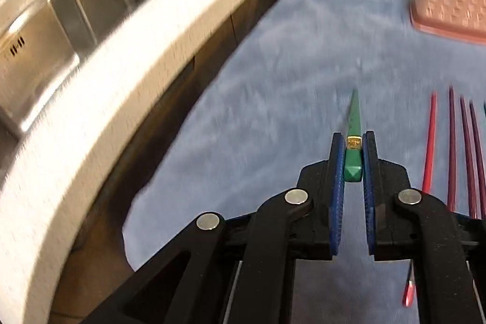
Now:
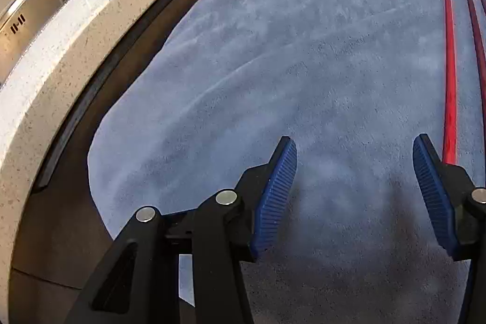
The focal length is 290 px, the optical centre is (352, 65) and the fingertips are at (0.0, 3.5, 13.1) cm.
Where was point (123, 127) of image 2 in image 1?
[156, 212]
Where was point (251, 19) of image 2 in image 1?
[264, 120]
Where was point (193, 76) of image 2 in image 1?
[216, 173]
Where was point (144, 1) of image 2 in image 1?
[161, 86]
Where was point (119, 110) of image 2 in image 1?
[151, 196]
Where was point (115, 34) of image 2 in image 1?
[136, 119]
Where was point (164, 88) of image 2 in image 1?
[190, 180]
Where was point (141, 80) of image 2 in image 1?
[167, 170]
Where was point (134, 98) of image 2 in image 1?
[163, 186]
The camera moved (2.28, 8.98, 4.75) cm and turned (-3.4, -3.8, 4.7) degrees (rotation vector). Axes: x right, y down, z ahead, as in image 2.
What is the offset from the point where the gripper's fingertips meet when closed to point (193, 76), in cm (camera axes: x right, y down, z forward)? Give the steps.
Match in image 1: (216, 173)
Lens distortion: too large to triangulate
Depth by eye ≈ 20.6 cm
Right of the camera ≈ -12.7 cm
Down from the camera ≈ 0.9 cm
Offset = (right, down, depth) - fingertips = (-12.7, 0.9, 20.6) - (0.0, 3.5, 13.1) = (-12.7, -2.6, 7.5) cm
Between the fingers? no
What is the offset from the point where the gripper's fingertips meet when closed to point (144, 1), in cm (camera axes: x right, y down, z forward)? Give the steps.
Match in image 1: (161, 86)
Lens distortion: too large to triangulate
Depth by eye ≈ 23.9 cm
Right of the camera ≈ -21.7 cm
Down from the camera ≈ -6.7 cm
Offset = (right, down, depth) - fingertips = (-21.7, -6.7, 23.9) - (0.0, 3.5, 13.1) = (-21.7, -10.2, 10.8) cm
Between the fingers? no
